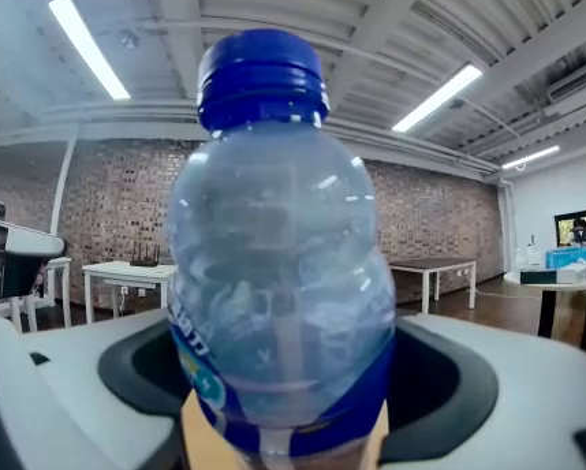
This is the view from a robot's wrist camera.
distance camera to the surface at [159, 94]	211 cm
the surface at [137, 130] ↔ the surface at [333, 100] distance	257 cm
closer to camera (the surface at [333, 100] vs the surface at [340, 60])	the surface at [340, 60]
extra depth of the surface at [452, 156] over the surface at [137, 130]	82 cm
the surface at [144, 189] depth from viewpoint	218 cm
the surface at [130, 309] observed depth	200 cm
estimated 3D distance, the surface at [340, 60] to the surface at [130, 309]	356 cm
